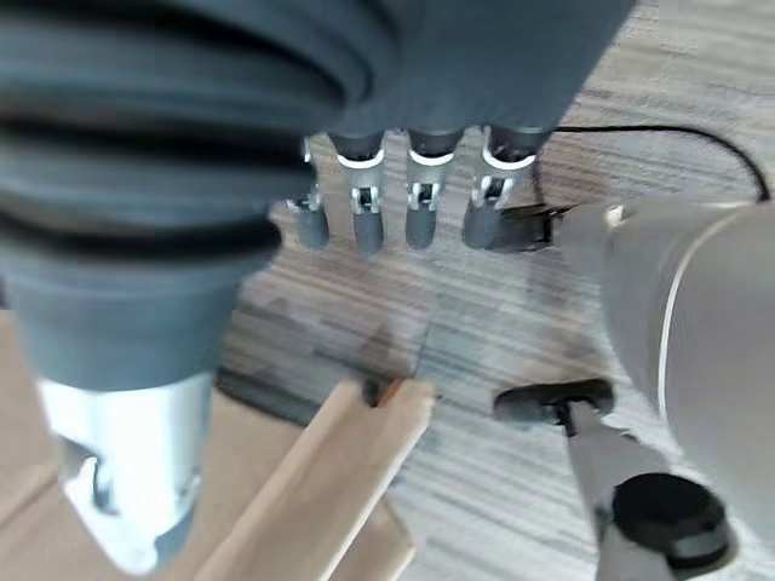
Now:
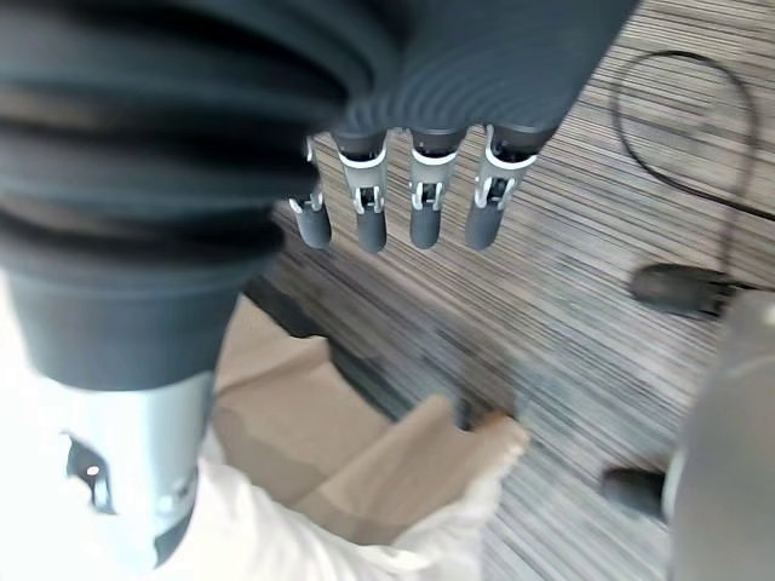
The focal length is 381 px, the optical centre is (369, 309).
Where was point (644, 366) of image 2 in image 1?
[499, 300]
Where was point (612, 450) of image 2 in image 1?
[496, 379]
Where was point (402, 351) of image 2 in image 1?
[292, 352]
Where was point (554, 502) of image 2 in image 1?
[463, 442]
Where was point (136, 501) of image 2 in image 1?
on the gripper
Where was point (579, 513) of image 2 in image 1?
[485, 443]
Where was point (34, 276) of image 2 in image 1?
on the gripper
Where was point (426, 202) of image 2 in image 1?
on the gripper
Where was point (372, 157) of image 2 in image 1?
on the gripper
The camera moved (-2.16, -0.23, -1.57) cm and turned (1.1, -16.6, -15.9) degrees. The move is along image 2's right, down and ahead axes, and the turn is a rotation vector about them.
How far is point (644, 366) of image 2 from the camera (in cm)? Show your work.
Same point in image 1: (499, 300)
Lens distortion: small
With the camera's turn undone = (499, 300) rotated by (-1.1, 16.6, 15.9) degrees = (635, 365)
Disparity in x = 635 - 644 = -9 px, too small to triangulate
Depth by eye ≈ 56.8 cm
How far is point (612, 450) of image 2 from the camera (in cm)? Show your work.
Same point in image 1: (496, 379)
Lens distortion: small
With the camera's turn undone = (496, 379) rotated by (-1.1, 16.6, 15.9) degrees = (604, 451)
Disparity in x = 604 - 612 = -8 px, too small to triangulate
Depth by eye ≈ 60.9 cm
